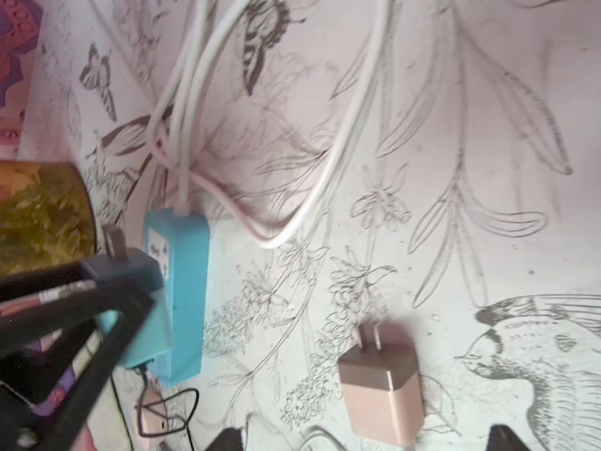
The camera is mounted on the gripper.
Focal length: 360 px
3D distance between point (494, 42) and point (148, 418) (centimeters): 54
point (494, 42) camera range (centimeters): 15
line length point (574, 202) to point (254, 340) (centimeters): 25
